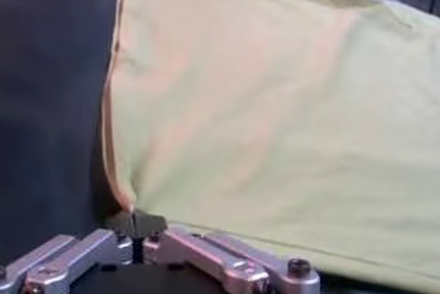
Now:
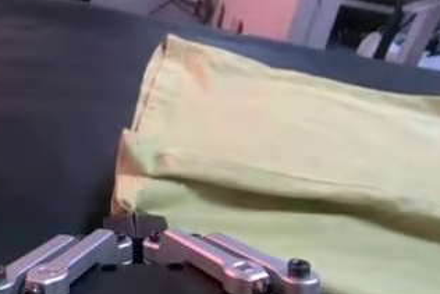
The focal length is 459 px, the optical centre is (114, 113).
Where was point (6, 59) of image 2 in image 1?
out of view
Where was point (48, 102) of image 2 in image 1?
[23, 0]
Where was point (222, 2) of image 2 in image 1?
out of view
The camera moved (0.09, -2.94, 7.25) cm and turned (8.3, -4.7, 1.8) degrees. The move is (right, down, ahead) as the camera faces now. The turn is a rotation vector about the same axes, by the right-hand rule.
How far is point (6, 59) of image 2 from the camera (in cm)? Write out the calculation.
Same point in image 1: out of view, so can't triangulate
Estimated depth ~ 40.1 cm
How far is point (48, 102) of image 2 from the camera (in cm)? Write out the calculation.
Same point in image 1: (23, 0)
Lens distortion: small
With the camera's turn undone = (23, 0) rotated by (-8.3, 4.7, -1.8) degrees = (61, 72)
Disparity in y = 72 - 102 = -30 px
Pixels from centre = 72 - 113 = -41 px
Depth = (focal length * move down - pixels from centre * move ahead) / disparity = (459 * (-2.94) - (-41) * 7.25) / (-30) = (-1349.46 - (-297.25)) / (-30) = -1052.21 / (-30) = 35.1 cm
